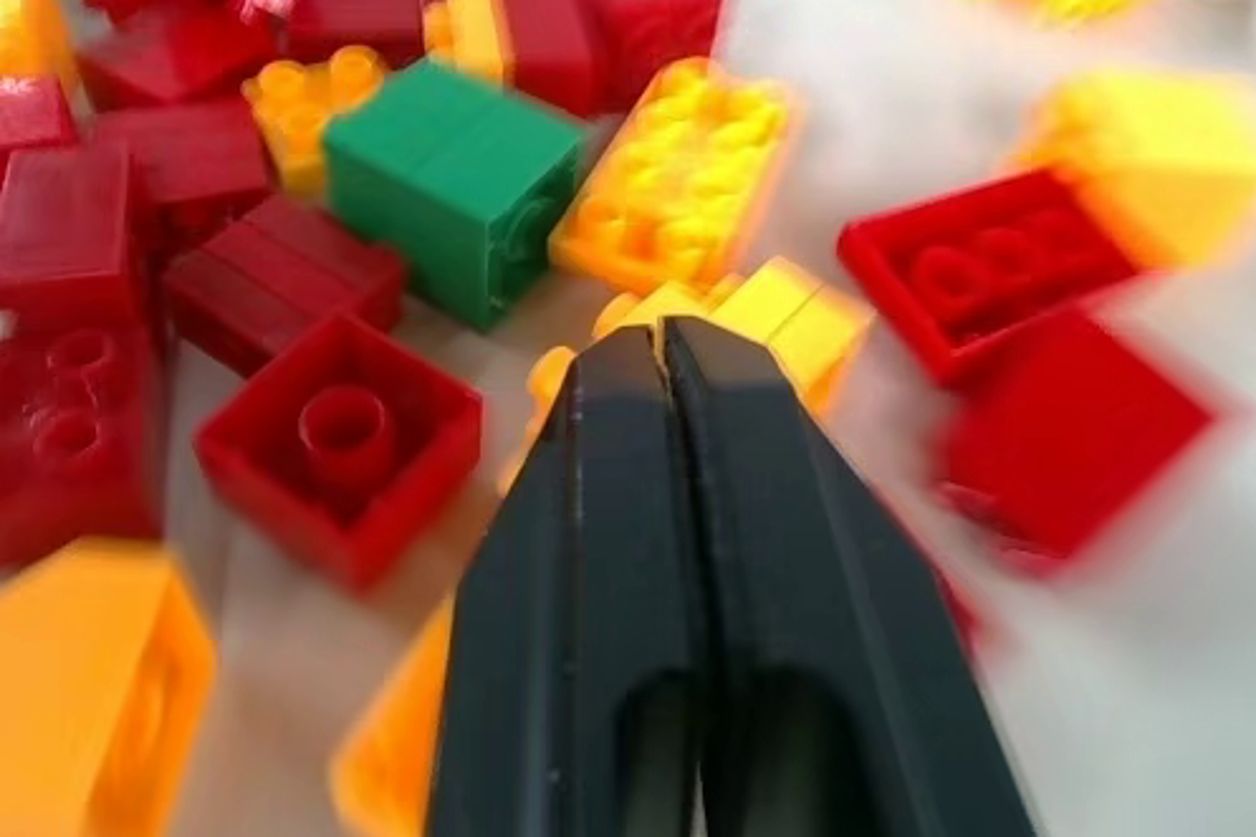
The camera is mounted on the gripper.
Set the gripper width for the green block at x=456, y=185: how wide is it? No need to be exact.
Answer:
~4 cm.
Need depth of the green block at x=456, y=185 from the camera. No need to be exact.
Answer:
~16 cm.
